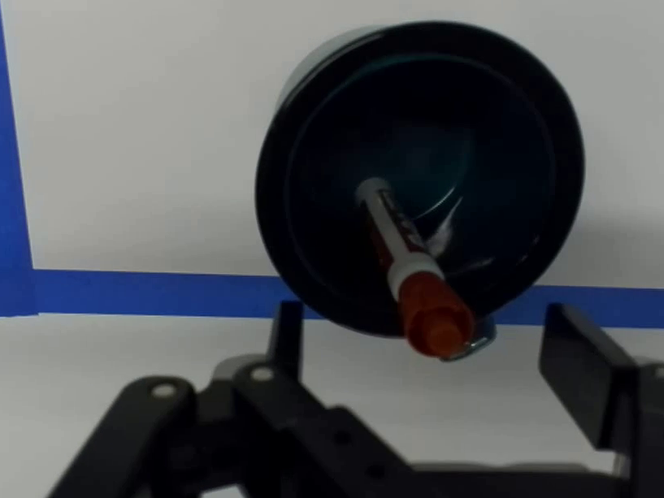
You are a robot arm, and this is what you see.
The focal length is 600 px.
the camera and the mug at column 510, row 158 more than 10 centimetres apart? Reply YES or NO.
YES
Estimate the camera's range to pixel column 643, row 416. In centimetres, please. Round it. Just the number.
10
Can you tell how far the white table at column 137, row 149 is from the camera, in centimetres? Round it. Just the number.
27
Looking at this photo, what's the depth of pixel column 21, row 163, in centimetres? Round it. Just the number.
26
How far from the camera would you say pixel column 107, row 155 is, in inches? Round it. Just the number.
10
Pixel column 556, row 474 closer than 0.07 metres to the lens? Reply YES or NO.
NO
